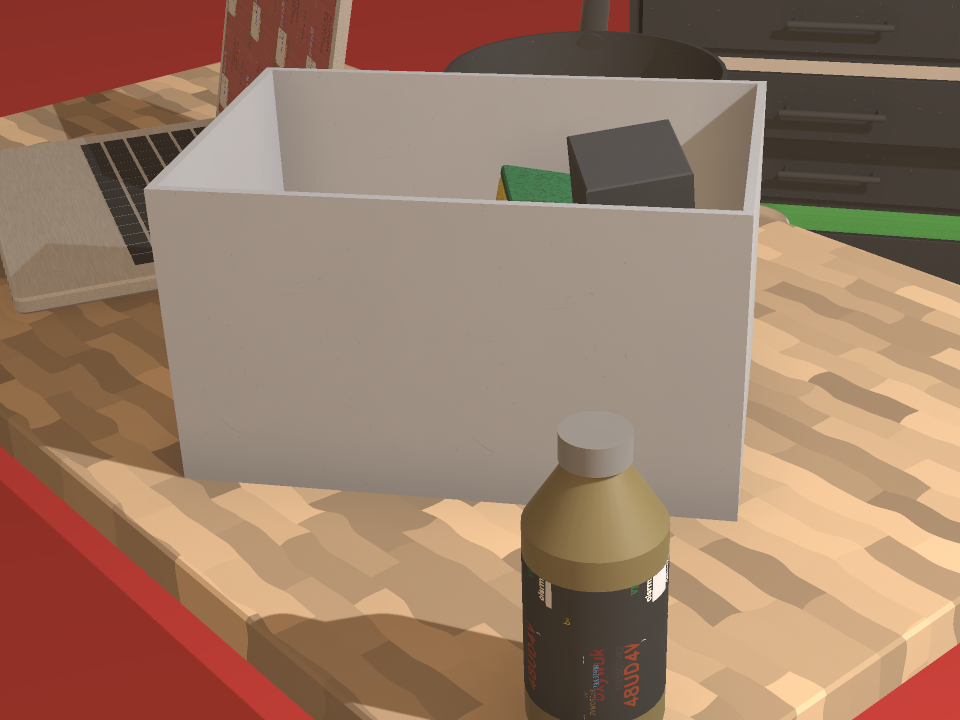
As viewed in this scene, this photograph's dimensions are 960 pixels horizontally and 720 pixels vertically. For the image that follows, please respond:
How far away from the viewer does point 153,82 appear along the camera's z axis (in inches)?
58.68

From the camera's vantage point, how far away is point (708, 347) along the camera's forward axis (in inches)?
29.92

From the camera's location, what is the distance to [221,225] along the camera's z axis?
2.558ft

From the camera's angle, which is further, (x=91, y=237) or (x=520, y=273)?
(x=91, y=237)

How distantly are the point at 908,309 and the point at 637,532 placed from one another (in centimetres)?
46.4

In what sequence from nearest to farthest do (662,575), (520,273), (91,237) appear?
(662,575) < (520,273) < (91,237)

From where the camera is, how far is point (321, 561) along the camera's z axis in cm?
78.4

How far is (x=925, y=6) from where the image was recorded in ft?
7.736

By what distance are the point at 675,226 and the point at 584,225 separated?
4.3 cm

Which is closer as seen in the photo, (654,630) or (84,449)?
(654,630)

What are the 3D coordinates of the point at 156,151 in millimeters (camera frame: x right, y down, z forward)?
(-266, -172, 1286)

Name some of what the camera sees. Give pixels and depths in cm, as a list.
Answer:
- bottle (595, 581): 61.3 cm

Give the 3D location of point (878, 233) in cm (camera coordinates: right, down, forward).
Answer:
(68.2, -21.7, 267.5)

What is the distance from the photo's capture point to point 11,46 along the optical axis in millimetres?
4408

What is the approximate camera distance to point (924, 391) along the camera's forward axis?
36.09 inches

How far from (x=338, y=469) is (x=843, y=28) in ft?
5.741

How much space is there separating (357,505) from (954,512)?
1.018 feet

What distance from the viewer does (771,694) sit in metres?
0.684
